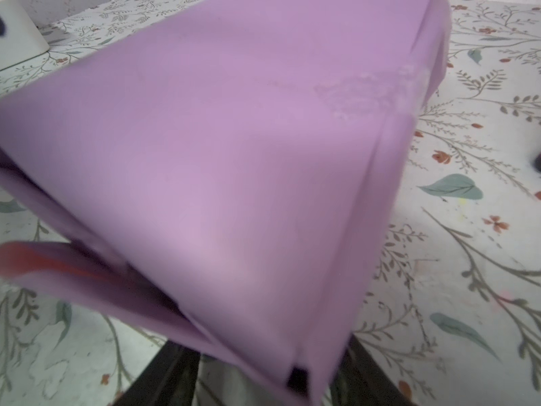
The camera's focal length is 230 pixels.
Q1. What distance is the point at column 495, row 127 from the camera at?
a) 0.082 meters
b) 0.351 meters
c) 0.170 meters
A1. c)

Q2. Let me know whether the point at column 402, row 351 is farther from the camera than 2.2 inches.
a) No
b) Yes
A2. b)

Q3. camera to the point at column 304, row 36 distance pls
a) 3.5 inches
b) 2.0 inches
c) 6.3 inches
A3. a)

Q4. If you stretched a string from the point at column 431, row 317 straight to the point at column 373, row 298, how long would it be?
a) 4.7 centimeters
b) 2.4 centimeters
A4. b)

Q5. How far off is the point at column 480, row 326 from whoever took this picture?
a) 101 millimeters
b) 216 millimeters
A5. a)

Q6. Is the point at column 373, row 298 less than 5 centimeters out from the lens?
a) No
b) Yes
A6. a)

